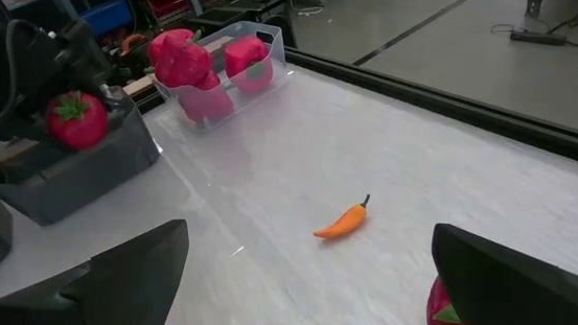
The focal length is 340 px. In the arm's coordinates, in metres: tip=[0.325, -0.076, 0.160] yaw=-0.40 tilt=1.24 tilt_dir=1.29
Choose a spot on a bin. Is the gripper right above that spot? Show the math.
Bin: pixel (102, 168)
Where the gripper would land: below the picture
Offset right in the picture: about -0.286 m
Offset up in the picture: about 0.259 m
Picture right, in the arm's axes = (cos(yaw), sin(yaw)) = (cos(-0.40), sin(-0.40)) = (0.921, -0.389)
Picture up, in the arm's axes = (-sin(yaw), cos(yaw)) = (0.389, 0.921)
Move = offset right * picture right + offset up * picture up = -0.286 * (0.921, -0.389) + 0.259 * (0.389, 0.921) = (-0.163, 0.350) m
Goal = tip + move = (0.325, -0.076) + (-0.163, 0.350) = (0.162, 0.274) m
Length of the move = sqrt((-0.163)^2 + 0.350^2) = 0.386 m
Lined up (within 0.02 m)? 0.386 >= 0.02, so no
